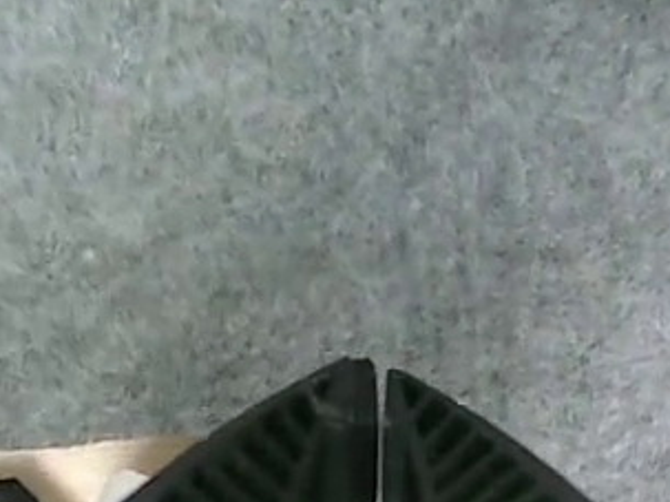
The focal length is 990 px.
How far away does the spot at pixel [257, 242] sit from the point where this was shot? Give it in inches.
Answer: 8.7 inches
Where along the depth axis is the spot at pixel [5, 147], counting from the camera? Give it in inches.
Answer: 8.6 inches
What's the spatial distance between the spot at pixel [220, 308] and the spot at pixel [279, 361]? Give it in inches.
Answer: 0.7 inches
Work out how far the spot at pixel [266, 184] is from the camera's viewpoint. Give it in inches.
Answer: 8.6 inches
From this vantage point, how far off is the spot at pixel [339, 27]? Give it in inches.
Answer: 8.2 inches
